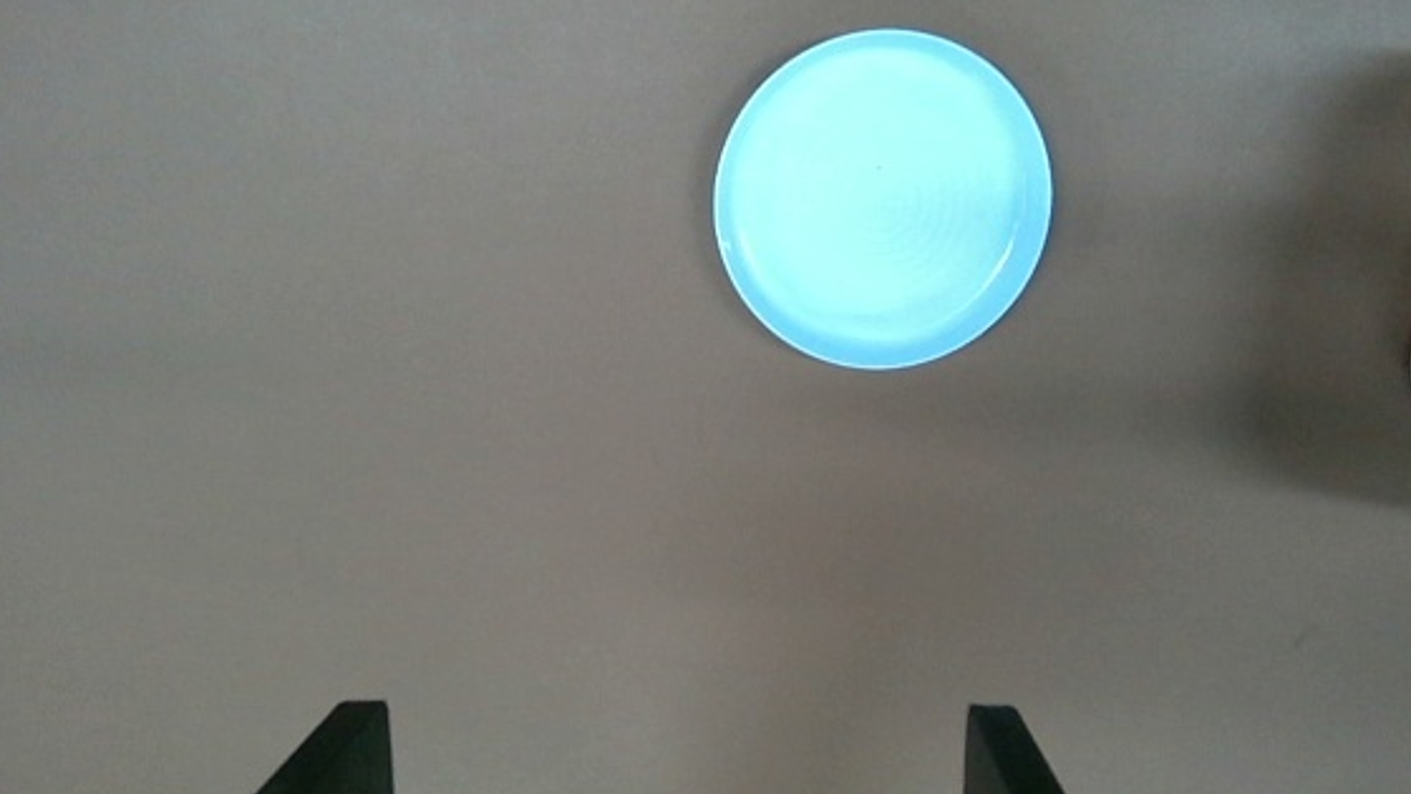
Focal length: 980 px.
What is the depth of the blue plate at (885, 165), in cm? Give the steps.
True size: about 18.4 cm
Opposite edges: (881, 31), (881, 366)
Size in the image = 366 - 31 = 335 px
Distance = focal length * true size / size in the image = 980 * 18.4 / 335 = 53.8 cm
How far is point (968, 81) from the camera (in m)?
0.524
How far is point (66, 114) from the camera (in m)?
0.563
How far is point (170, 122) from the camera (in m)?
0.561
